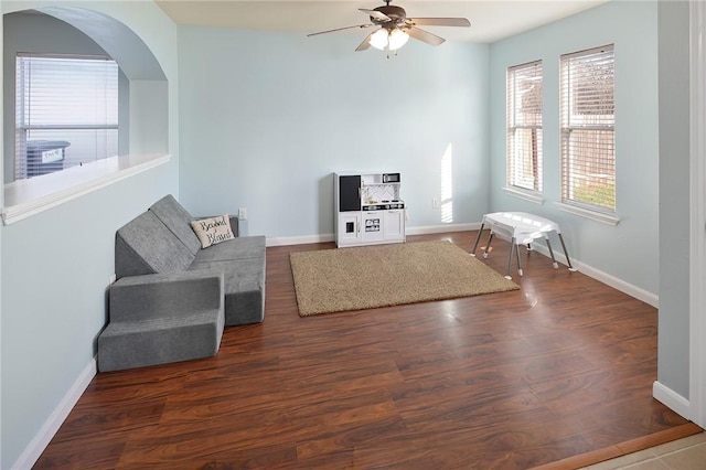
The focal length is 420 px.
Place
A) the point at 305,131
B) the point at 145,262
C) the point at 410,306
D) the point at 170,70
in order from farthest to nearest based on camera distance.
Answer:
1. the point at 305,131
2. the point at 170,70
3. the point at 410,306
4. the point at 145,262

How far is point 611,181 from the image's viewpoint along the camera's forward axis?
3754 millimetres

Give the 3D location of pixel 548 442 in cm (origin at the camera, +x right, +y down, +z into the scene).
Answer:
(85, 90, 183)

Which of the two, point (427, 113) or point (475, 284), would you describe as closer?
point (475, 284)

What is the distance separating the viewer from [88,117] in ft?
15.7

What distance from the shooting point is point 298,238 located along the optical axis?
210 inches

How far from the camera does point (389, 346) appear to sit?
8.94 ft

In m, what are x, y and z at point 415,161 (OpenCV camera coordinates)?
(0.82, -0.97, 5.59)

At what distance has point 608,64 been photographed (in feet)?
12.2

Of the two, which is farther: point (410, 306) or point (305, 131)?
point (305, 131)

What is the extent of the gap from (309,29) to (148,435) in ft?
14.1

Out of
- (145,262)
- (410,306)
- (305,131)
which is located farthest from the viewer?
(305,131)

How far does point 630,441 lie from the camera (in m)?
1.83

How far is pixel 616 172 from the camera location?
3.67 metres

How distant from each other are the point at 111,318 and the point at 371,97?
3913mm

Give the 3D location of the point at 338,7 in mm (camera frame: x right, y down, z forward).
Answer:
(-137, -2088, 3883)

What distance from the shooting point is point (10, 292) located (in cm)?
159

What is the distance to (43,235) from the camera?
1854 millimetres

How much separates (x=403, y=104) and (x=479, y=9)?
5.26 feet

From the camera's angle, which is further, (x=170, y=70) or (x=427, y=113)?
(x=427, y=113)

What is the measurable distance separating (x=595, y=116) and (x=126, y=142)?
4897 mm

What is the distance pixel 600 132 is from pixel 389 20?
2.20 meters

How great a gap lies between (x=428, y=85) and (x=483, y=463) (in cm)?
473
